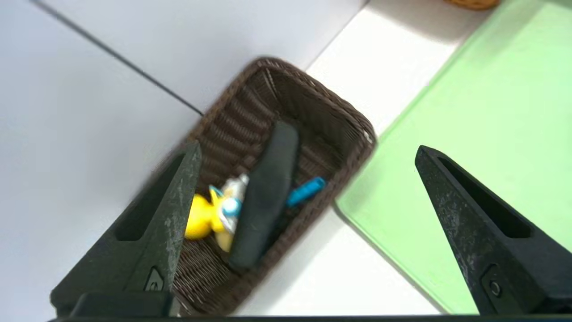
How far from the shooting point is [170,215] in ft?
0.284

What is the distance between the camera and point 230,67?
362 mm

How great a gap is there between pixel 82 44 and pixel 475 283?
11.99 inches

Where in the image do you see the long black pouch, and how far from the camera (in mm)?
[268,196], 345 mm

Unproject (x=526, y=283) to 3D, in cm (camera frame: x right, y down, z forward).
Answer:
(5.5, 2.7, 6.5)

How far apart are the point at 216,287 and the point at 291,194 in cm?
15.1

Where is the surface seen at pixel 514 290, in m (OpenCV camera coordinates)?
(0.055, 0.031, 0.068)

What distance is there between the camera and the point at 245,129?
0.418m

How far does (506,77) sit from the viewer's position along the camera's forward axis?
35.7cm

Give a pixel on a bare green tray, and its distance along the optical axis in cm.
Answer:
[469, 134], 35.4 cm

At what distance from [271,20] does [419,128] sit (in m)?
0.235

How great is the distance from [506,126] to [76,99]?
46.5 cm

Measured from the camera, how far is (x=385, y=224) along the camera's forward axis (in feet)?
1.173

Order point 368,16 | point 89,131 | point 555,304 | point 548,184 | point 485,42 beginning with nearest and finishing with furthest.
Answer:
point 555,304 < point 89,131 < point 548,184 < point 485,42 < point 368,16

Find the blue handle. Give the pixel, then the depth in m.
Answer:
[306,190], 0.390 m

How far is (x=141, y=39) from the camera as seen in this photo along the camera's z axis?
0.268 meters

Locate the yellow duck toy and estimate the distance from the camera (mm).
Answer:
[198, 216], 390 mm

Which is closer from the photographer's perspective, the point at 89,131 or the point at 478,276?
the point at 478,276

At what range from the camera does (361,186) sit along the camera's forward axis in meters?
0.381

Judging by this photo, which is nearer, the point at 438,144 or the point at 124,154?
the point at 124,154

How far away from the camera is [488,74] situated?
36.6cm
